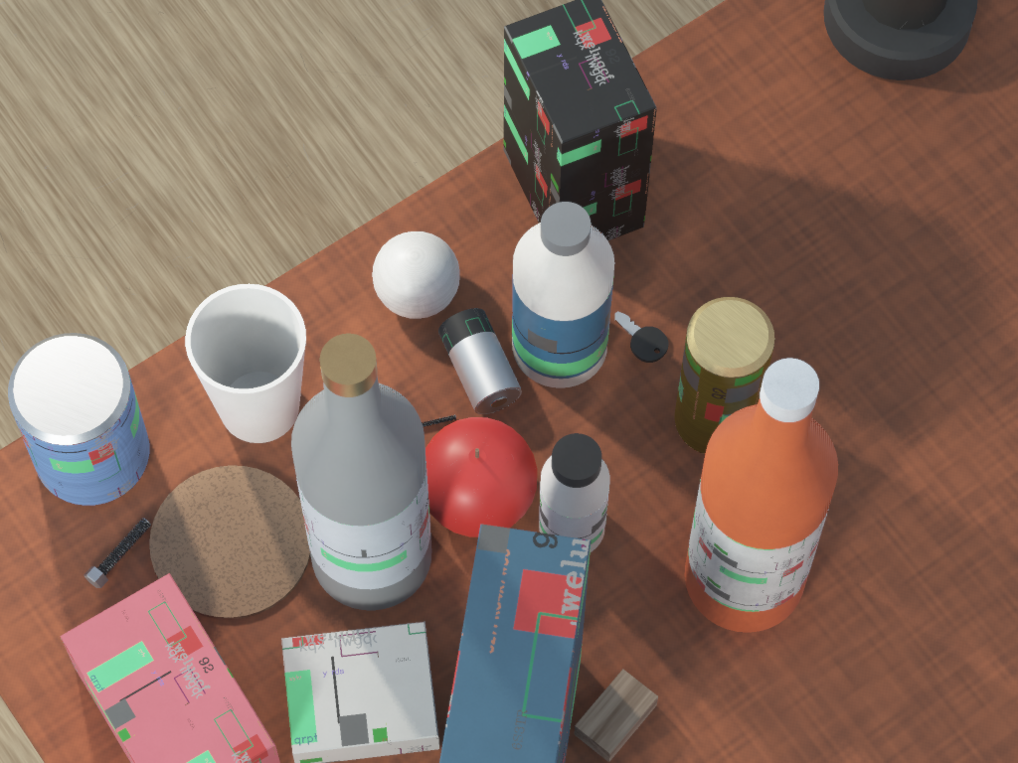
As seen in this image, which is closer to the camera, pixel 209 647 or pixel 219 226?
pixel 209 647

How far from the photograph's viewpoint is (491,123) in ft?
8.864

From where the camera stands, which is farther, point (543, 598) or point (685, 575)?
point (685, 575)

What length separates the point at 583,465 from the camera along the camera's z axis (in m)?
1.649

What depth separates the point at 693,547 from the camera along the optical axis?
1.678 meters

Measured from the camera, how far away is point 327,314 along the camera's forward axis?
1818 mm

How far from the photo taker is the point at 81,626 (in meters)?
1.664

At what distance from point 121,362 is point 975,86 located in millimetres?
618

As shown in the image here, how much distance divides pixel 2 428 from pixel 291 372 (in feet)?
3.113

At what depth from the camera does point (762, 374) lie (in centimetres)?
167.6

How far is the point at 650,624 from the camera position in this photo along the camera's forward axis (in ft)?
5.687

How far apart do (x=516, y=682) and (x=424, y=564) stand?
9.59 inches

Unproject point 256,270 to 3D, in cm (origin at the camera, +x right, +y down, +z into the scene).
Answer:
(-24.0, -10.5, 263.7)

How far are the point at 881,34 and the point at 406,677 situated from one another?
1.795ft

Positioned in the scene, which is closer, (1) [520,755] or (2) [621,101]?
(1) [520,755]

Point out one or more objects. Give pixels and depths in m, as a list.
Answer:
- coaster (231,541): 1.750 m
- cup (250,356): 1.779 m

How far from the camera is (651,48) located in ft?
6.232

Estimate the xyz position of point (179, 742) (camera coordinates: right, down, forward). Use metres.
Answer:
(-0.194, 0.213, 1.635)
